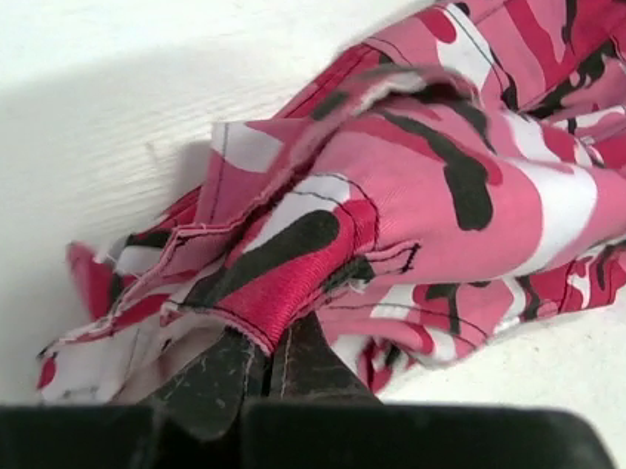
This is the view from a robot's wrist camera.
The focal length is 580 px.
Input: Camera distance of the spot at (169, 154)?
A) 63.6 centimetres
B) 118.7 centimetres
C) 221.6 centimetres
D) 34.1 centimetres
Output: D
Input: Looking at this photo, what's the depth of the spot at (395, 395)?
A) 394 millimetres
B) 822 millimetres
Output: A
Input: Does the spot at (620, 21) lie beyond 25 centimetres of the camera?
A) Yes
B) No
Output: A
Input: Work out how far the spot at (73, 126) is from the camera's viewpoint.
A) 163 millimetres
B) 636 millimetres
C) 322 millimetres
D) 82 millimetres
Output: C
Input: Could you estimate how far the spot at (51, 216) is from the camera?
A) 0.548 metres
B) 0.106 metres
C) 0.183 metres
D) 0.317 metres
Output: D
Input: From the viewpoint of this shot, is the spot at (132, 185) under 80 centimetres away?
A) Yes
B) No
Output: A
